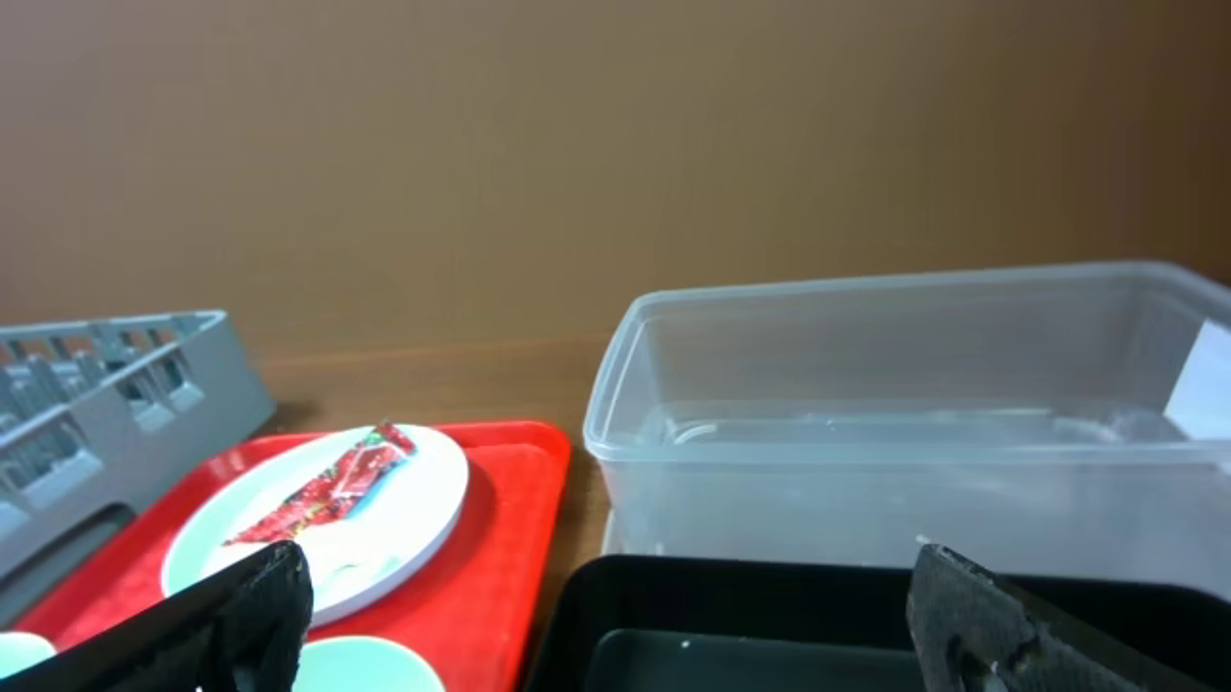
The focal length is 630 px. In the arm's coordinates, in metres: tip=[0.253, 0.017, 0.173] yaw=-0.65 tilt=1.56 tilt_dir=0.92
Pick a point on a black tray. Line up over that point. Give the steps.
Black tray: pixel (668, 623)
Spot straight below the gripper: below the image
Gap right in the image ≈ 0.003 m
Gap up in the image ≈ 0.141 m
Image right, in the arm's axes = (cos(yaw), sin(yaw)) = (cos(-0.65), sin(-0.65)) = (0.796, -0.605)
Image up, in the arm's axes = (-sin(yaw), cos(yaw)) = (0.605, 0.796)
Move = gap right × image right + gap up × image up = 0.003 × (0.796, -0.605) + 0.141 × (0.605, 0.796) = (0.088, 0.110) m
Target = tip + move = (0.253, 0.017) + (0.088, 0.110) = (0.341, 0.127) m
Distance to move = √(0.088² + 0.110²) = 0.141 m
Lined up before moving (within 0.02 m)? 0.141 ≥ 0.02, so no
